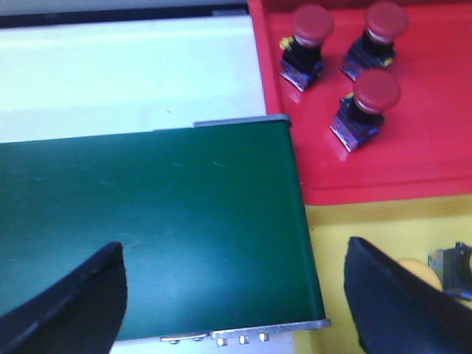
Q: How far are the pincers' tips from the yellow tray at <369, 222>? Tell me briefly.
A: It's 9.7 in.
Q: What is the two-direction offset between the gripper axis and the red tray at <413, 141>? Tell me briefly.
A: Shift 6.9 in right and 1.2 in down.
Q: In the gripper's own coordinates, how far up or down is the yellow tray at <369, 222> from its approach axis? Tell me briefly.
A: Move 3.6 in down.
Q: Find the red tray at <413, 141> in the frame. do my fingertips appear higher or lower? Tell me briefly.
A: The fingertips are lower in the frame.
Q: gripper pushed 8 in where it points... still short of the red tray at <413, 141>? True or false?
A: true
